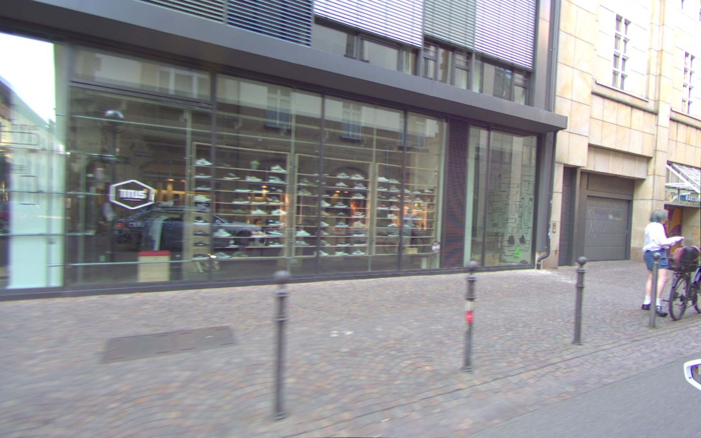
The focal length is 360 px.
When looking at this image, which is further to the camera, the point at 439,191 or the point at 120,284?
the point at 439,191

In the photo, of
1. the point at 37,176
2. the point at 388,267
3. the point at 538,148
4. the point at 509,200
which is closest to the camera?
the point at 37,176

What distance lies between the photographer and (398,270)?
8270 mm

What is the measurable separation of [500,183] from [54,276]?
37.1 ft

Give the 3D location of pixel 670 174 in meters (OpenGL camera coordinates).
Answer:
(13.26, 1.88, -15.00)

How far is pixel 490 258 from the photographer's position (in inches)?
391

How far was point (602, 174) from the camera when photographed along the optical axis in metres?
13.4

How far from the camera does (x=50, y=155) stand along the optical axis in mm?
5562

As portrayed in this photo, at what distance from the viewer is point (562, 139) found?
10968mm

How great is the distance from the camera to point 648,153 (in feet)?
44.9

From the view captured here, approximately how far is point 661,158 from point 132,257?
17779 millimetres

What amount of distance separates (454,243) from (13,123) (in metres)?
8.70

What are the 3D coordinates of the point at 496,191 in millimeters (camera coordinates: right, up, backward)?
(4667, 959, -11690)

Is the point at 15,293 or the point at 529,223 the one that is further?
the point at 529,223

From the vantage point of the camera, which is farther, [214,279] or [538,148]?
[538,148]

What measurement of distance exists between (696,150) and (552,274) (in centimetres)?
1240

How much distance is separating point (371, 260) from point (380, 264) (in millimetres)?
1324

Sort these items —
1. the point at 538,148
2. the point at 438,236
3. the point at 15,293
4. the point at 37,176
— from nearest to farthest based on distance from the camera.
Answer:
the point at 15,293, the point at 37,176, the point at 438,236, the point at 538,148

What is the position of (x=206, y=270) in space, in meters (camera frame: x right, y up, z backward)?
(-2.58, -0.82, -6.35)

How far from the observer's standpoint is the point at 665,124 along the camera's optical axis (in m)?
14.1

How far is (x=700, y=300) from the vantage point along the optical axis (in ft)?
20.5

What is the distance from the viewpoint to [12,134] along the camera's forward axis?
17.6ft

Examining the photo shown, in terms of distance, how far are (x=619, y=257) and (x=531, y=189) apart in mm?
6210
